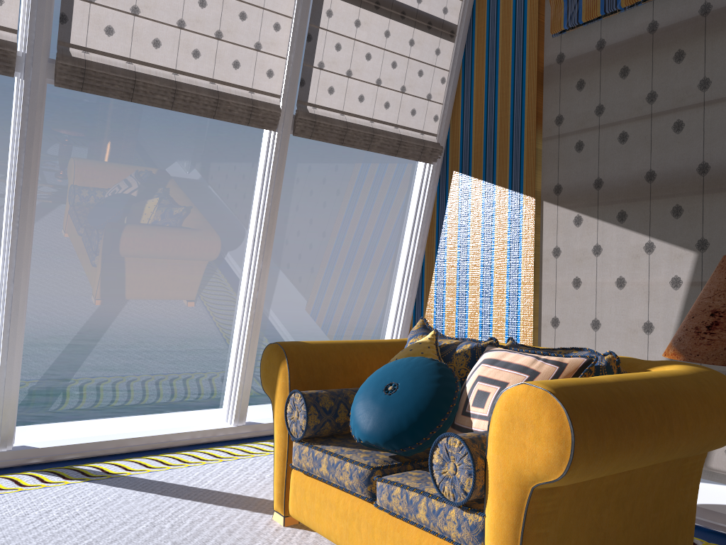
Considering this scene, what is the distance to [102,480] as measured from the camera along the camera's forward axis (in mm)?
3438

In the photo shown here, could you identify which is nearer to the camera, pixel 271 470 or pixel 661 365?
pixel 661 365

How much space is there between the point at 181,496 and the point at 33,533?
71cm

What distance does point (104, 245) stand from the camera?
24.3 m

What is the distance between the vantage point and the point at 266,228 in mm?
4361

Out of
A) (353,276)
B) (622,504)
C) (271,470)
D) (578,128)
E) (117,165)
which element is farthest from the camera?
(353,276)

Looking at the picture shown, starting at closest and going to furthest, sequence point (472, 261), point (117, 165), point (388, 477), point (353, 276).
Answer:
point (388, 477) < point (472, 261) < point (117, 165) < point (353, 276)

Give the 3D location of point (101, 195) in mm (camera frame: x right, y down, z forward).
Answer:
(-10603, -3226, 24261)

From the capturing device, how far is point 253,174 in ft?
90.7

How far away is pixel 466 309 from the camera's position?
4871 millimetres

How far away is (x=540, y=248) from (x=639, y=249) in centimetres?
73

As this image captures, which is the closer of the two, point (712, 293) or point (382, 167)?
point (712, 293)

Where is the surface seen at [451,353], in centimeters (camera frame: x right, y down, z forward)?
(33, 33, 278)

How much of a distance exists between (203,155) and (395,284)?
51.9ft

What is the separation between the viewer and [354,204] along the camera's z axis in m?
29.7

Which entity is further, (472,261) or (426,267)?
(426,267)

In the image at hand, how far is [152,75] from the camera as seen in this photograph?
369 cm

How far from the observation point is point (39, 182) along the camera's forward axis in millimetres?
22991

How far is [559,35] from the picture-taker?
4.27 meters

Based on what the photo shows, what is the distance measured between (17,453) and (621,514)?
339 centimetres

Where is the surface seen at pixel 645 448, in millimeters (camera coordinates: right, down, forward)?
(767, 483, 1794)

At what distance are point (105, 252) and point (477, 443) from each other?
980 inches

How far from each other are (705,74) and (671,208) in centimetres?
76
